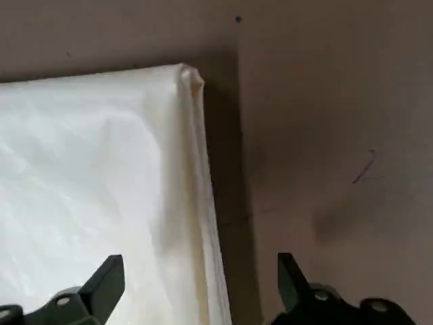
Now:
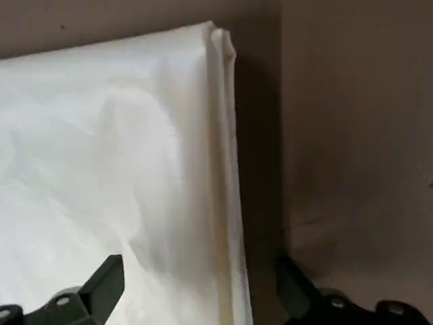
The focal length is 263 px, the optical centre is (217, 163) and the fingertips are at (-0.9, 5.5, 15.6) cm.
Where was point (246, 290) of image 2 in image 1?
[219, 264]
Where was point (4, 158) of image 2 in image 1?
[22, 160]
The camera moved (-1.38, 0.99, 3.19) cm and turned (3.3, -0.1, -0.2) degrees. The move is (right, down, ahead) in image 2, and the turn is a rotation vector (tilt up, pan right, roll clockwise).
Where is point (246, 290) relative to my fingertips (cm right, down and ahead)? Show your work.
Match in image 1: (219, 264)
Lens distortion: small
With the camera's turn undone = (219, 264) rotated by (-3.3, 0.1, 0.2) degrees = (219, 282)
Disparity in x = 219 - 246 = -27 px
Pixels from centre = 219 - 217 = 2 px
Depth = (focal length * move right - pixels from centre * move ahead) / disparity = (263 * (-1.38) - 2 * 3.19) / (-27) = (-362.94 - 6.38) / (-27) = -369.32 / (-27) = 13.7 cm
Right of the camera = (x - centre x) * depth / focal length = (246 - 217) * 13.7 / 263 = 1.5 cm
Down from the camera = (y - centre y) * depth / focal length = (290 - 163) * 13.7 / 263 = 6.6 cm
From the fingertips = (right, down, depth) - fingertips = (1.5, 6.6, 13.7) - (-0.9, 5.5, 15.6) = (2.4, 1.1, -1.9) cm
Between the fingers? maybe
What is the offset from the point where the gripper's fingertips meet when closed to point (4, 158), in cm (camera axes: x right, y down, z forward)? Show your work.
Match in image 1: (22, 160)
Lens distortion: small
With the camera's turn undone = (22, 160) rotated by (-3.3, 0.1, 0.2) degrees = (23, 174)
Disparity in x = 23 - 4 = 19 px
Pixels from centre = 23 - 217 = -194 px
Depth = (focal length * move right - pixels from centre * move ahead) / disparity = (263 * (-1.38) - (-194) * 3.19) / 19 = (-362.94 - (-618.86)) / 19 = 255.92 / 19 = 13.5 cm
Right of the camera ≈ -11.1 cm
Down from the camera ≈ -0.3 cm
From the fingertips = (right, down, depth) - fingertips = (-11.1, -0.3, 13.5) - (-0.9, 5.5, 15.6) = (-10.2, -5.8, -2.1) cm
Between the fingers? no
